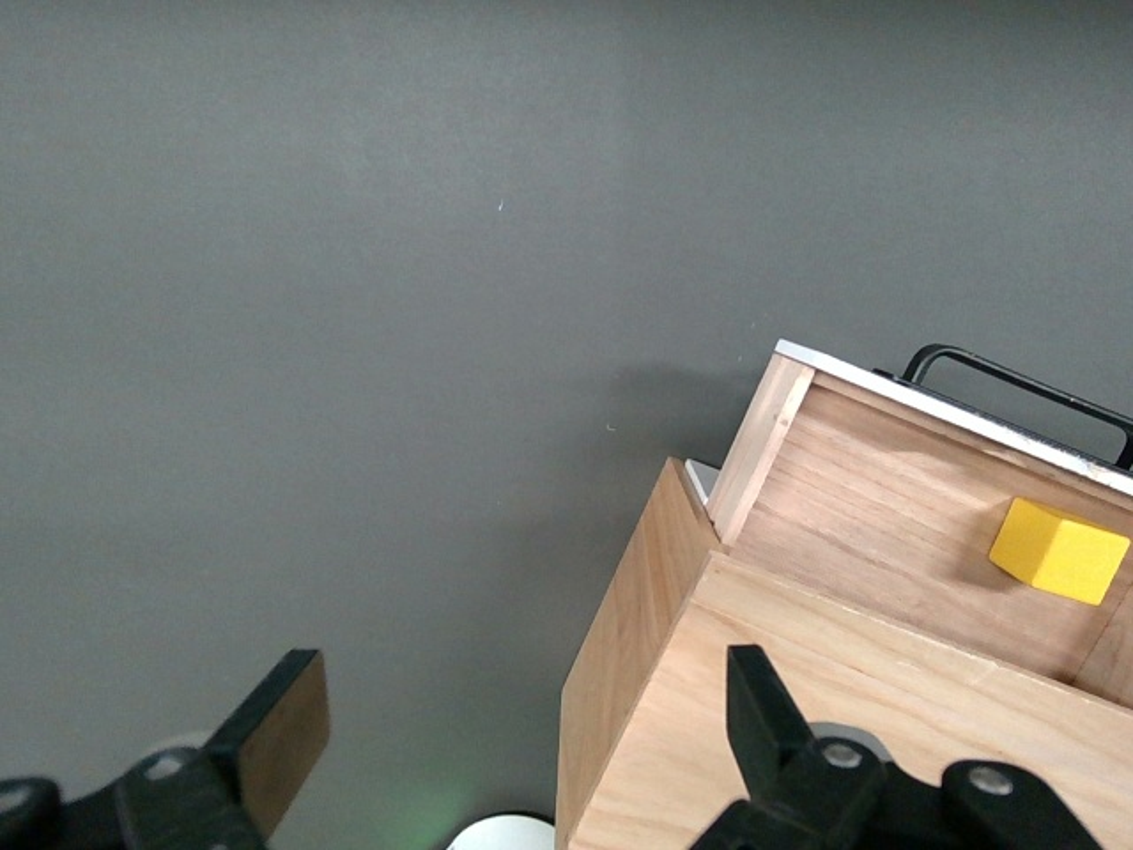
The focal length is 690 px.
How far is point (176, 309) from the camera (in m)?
0.576
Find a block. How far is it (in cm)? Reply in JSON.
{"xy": [1048, 548], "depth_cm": 43.9}
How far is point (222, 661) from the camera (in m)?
0.661
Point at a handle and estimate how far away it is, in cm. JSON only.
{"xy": [917, 367], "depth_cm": 42.9}
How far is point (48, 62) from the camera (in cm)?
53.2
